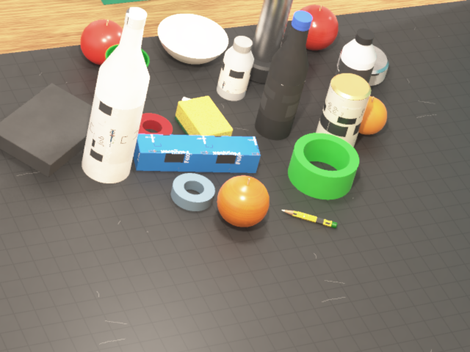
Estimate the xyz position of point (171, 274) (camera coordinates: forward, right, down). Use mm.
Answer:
(2718, -94, 146)

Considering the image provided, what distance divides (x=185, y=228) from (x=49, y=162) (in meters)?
0.231

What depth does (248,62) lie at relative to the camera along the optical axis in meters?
3.007

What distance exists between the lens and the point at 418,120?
310.8 cm

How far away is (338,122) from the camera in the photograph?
2954 millimetres

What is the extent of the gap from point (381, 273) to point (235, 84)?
433 mm

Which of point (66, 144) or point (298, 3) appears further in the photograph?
point (298, 3)

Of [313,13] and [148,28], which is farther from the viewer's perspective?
[148,28]

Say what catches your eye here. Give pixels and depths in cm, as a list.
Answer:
- can (344, 107): 293.2 cm
- box (46, 130): 286.4 cm

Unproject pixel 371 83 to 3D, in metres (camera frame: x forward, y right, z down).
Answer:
(3.144, 0.233, -0.157)

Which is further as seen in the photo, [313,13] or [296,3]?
[296,3]

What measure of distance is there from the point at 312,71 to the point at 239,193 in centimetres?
44.5

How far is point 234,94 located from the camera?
304.1 centimetres

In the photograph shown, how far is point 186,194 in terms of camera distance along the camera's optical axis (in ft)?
9.274

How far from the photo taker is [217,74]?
3.095 metres

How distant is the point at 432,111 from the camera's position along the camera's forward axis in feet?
10.285

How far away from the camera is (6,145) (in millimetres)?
2838

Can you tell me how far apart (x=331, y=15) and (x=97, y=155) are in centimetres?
57.4
